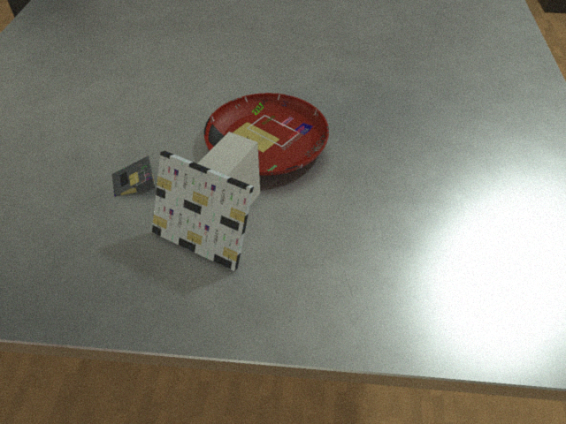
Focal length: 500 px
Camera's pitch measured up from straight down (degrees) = 42
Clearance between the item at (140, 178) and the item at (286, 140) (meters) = 0.089
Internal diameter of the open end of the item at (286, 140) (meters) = 0.195
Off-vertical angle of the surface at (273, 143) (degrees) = 90
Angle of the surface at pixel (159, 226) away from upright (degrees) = 25
